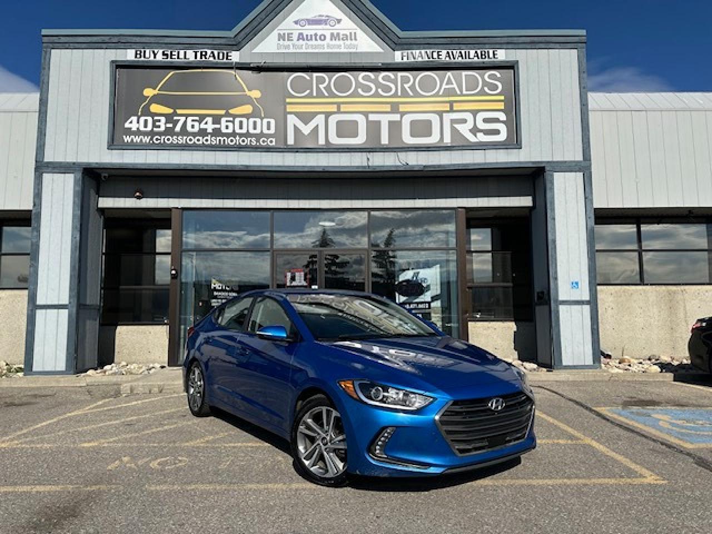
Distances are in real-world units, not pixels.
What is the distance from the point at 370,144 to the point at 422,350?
7.22 metres

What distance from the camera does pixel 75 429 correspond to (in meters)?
5.85

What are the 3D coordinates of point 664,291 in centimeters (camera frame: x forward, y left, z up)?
(1224, -733, -59)

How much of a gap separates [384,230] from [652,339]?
22.2 feet

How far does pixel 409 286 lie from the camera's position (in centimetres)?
1126

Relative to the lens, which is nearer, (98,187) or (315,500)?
(315,500)

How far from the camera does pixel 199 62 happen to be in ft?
35.1

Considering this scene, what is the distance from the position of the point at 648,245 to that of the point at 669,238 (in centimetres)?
59

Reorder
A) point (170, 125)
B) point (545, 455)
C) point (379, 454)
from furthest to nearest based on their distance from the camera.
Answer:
point (170, 125)
point (545, 455)
point (379, 454)

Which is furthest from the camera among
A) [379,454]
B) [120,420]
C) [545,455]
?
[120,420]

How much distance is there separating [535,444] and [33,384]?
353 inches

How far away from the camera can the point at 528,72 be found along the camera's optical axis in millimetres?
10750

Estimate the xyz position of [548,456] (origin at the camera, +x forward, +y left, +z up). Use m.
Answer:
(4.67, -1.74, -1.72)

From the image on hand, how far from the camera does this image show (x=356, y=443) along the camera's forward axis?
11.6 feet

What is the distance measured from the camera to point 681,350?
1194cm

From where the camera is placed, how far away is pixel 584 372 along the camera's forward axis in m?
9.69

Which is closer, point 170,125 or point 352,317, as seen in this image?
point 352,317

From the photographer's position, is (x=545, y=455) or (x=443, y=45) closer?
(x=545, y=455)

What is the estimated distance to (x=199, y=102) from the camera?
10664mm

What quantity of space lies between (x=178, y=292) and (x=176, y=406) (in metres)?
4.45

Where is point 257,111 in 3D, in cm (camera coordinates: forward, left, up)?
(1071, 205, 323)

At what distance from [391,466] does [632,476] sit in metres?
2.12

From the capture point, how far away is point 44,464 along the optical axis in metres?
4.55
